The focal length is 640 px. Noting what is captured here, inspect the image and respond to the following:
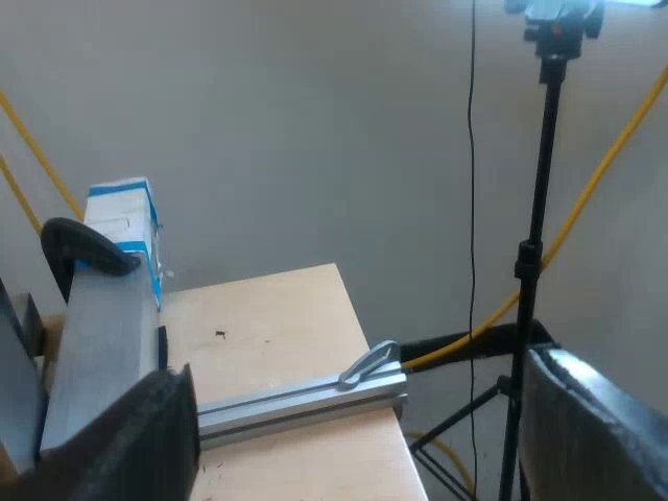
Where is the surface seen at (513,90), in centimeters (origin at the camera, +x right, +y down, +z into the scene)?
(34.6, -35.1, 130.9)

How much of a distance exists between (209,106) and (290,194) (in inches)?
9.63

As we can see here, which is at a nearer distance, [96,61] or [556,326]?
[96,61]

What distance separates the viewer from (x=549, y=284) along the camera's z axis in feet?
5.337

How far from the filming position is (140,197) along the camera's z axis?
0.842 m

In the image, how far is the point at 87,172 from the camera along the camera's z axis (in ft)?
3.970

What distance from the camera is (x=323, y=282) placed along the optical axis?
808mm

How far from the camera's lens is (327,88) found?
1.225 meters

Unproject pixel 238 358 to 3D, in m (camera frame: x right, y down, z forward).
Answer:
(-0.115, 0.106, 0.697)

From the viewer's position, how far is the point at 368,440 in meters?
0.591

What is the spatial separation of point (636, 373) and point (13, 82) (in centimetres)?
150.1

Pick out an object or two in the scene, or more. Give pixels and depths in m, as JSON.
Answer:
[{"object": "aluminium rail", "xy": [303, 395], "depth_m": 0.610}, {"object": "blue-and-white box", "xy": [124, 225], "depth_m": 0.779}, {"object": "black clamp", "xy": [84, 251], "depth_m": 0.708}, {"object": "tripod stand", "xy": [533, 261], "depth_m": 0.948}]

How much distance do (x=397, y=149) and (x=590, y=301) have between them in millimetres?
649

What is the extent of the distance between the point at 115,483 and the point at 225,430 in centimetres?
54.2

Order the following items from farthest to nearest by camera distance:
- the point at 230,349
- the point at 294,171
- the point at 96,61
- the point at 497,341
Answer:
the point at 497,341 → the point at 294,171 → the point at 96,61 → the point at 230,349

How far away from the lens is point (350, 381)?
0.614 metres

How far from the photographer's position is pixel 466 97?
1297mm

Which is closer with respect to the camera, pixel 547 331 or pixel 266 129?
pixel 266 129
